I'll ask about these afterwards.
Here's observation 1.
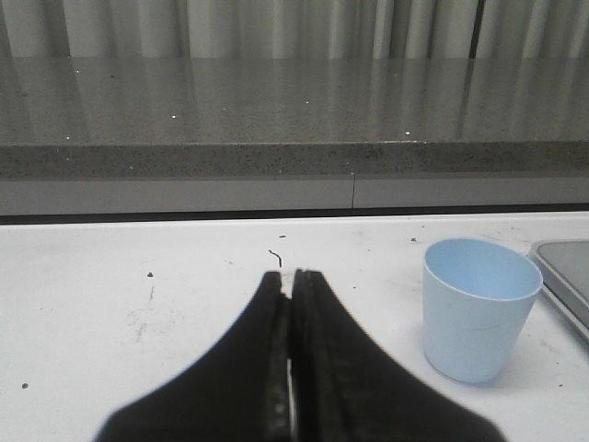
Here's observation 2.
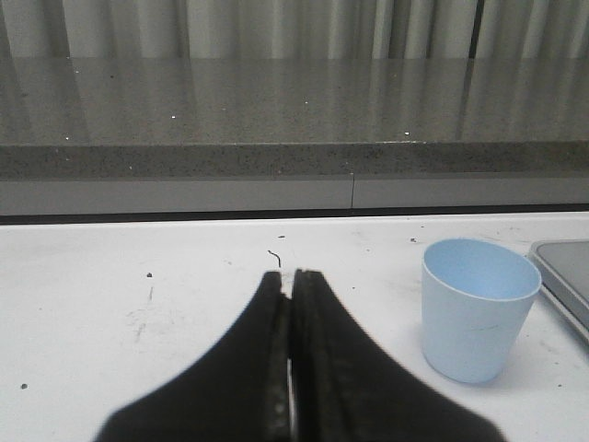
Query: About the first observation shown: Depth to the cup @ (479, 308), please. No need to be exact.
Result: Roughly 0.28m.
